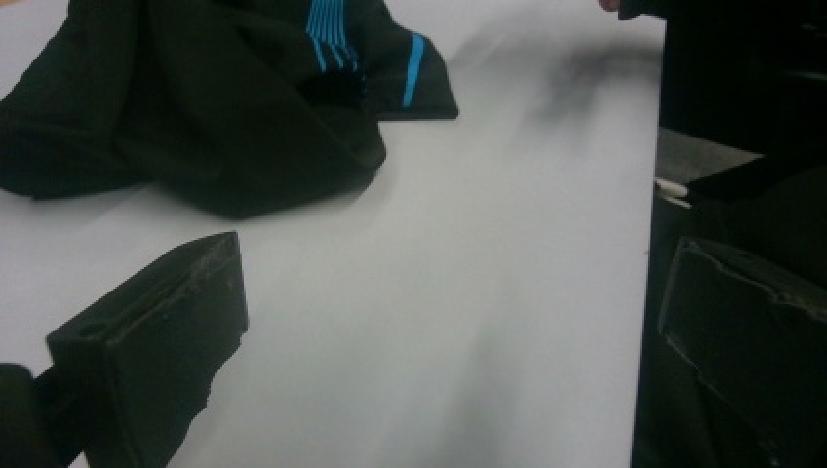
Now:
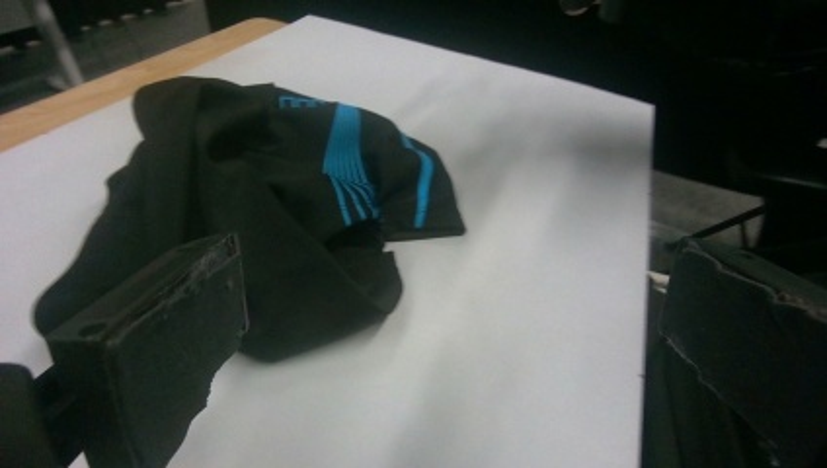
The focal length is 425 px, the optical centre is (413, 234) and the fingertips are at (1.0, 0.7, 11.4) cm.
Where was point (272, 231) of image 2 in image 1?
[235, 68]
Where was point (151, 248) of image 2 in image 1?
[94, 83]
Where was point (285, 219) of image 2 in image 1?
[252, 58]
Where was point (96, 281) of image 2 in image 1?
[27, 110]
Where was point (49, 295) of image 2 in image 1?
out of view
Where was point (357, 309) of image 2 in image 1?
[336, 165]
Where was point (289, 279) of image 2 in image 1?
[255, 121]
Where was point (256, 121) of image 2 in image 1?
out of view
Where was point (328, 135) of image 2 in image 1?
[310, 5]
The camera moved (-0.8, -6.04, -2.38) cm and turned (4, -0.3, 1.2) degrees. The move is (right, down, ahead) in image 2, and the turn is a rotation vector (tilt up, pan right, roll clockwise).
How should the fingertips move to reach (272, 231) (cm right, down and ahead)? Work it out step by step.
Same point in image 1: (235, 68)
Lens distortion: small
Corrected for the turn = (235, 68) rotated by (-4, 0.3, -1.2) degrees = (239, 105)
Shift in y = 105 - 231 = -126 px
Pixels from centre = 105 - 234 = -129 px
Depth = (focal length · move down - pixels from centre · move ahead) / shift = (425 · (-6.04) - (-129) · (-2.38)) / (-126) = (-2567 - 307.02) / (-126) = -2874.02 / (-126) = 22.8 cm
Right of the camera = (x - centre x) · depth / focal length = (272 - 413) · 22.8 / 425 = -7.6 cm
Down from the camera = (y - centre y) · depth / focal length = (231 - 234) · 22.8 / 425 = -0.2 cm
From the fingertips = (right, down, depth) - fingertips = (-7.6, -0.2, 22.8) - (1.0, 0.7, 11.4) = (-8.6, -0.9, 11.4) cm
Between the fingers? no
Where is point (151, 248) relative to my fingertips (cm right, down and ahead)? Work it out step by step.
Same point in image 1: (94, 83)
Lens distortion: small
Corrected for the turn = (94, 83) rotated by (-4, 0.3, -1.2) degrees = (101, 123)
Shift in y = 123 - 248 = -125 px
Pixels from centre = 123 - 234 = -111 px
Depth = (focal length · move down - pixels from centre · move ahead) / shift = (425 · (-6.04) - (-111) · (-2.38)) / (-125) = (-2567 - 264.18) / (-125) = -2831.18 / (-125) = 22.6 cm
Right of the camera ≈ -14.1 cm
Down from the camera ≈ 0.8 cm
From the fingertips = (right, down, depth) - fingertips = (-14.1, 0.8, 22.6) - (1.0, 0.7, 11.4) = (-15.1, 0.1, 11.2) cm
Between the fingers? no
